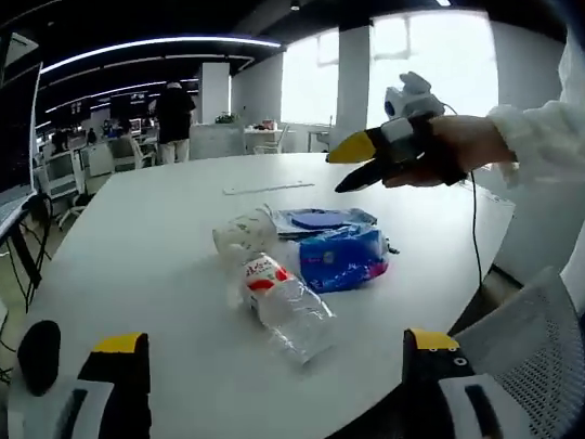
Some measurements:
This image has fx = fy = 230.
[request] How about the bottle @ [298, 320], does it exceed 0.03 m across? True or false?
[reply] True
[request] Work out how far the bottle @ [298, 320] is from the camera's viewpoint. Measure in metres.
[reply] 0.203
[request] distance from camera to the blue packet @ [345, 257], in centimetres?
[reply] 31.8
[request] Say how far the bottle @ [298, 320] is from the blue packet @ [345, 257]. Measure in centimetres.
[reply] 14.7
